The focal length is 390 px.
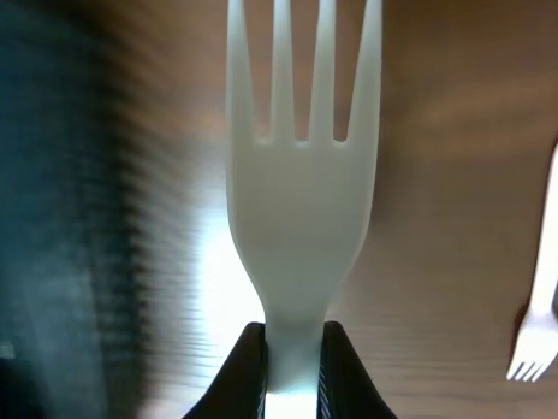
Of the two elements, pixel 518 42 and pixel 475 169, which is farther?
pixel 475 169

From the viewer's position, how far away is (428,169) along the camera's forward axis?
20.8 cm

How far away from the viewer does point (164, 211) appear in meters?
0.229

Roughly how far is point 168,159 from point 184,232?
0.044 m

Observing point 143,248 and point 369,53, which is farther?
point 143,248

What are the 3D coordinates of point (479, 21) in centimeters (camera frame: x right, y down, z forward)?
(9.6, -9.0, 18.2)

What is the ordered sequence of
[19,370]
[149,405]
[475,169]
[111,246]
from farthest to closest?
[149,405]
[19,370]
[111,246]
[475,169]

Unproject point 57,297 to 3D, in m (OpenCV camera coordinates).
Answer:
(-0.134, 0.054, 0.239)

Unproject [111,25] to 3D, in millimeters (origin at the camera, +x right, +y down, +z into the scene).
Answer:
(-84, -92, 198)

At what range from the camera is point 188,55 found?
0.655 ft

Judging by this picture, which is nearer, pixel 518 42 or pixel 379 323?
pixel 518 42

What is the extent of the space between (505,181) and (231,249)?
158 millimetres

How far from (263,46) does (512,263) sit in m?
0.184

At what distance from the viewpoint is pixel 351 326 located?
0.244 m

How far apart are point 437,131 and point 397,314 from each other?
112 millimetres

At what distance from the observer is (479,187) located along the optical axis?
0.208m

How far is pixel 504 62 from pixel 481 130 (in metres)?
0.034

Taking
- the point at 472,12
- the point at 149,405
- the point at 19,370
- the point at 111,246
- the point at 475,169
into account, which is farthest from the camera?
the point at 149,405

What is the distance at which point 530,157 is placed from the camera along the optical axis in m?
0.201

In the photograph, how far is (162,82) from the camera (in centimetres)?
20.5

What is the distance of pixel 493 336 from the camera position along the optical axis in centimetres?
23.8

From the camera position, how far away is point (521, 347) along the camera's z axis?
9.16 inches
